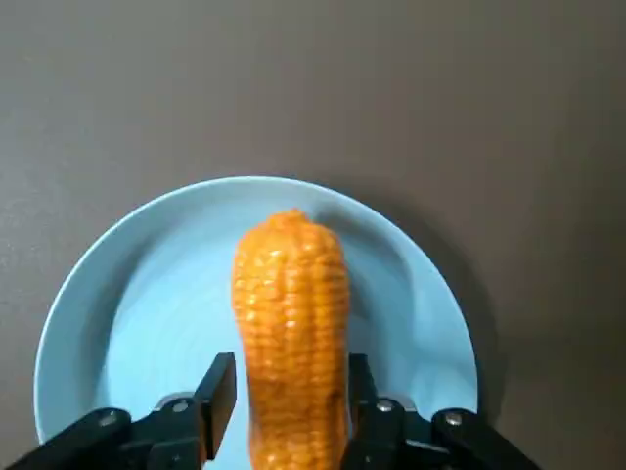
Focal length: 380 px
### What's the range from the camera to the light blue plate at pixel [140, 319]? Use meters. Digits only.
0.17

